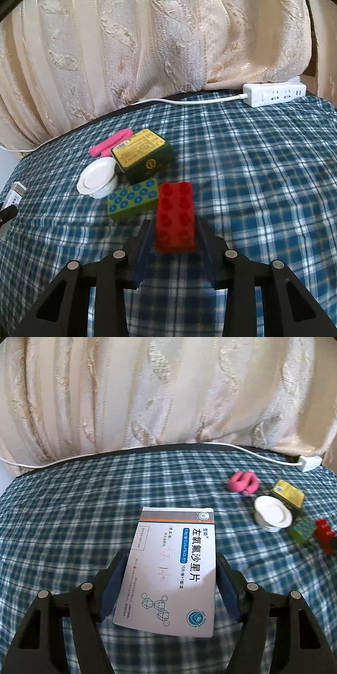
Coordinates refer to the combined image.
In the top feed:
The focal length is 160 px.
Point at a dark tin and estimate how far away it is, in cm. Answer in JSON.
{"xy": [146, 157], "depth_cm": 17.8}
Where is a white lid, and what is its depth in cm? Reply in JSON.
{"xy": [98, 177], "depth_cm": 19.3}
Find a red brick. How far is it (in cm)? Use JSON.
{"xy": [175, 215], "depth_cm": 12.1}
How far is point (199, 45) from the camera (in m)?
0.218
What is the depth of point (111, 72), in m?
0.304
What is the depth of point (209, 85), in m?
0.310
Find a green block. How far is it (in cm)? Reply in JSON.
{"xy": [133, 201], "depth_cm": 15.9}
